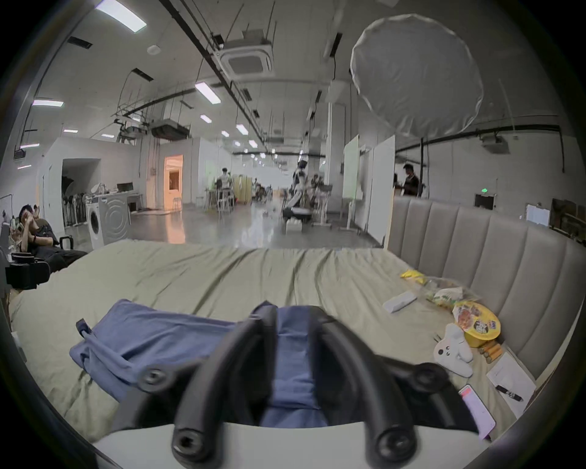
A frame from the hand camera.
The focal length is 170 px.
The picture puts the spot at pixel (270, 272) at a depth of 70 centimeters.
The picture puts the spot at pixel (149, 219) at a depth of 416 centimeters.
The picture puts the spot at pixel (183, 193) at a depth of 615 centimeters.
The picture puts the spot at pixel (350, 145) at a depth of 376 centimeters.
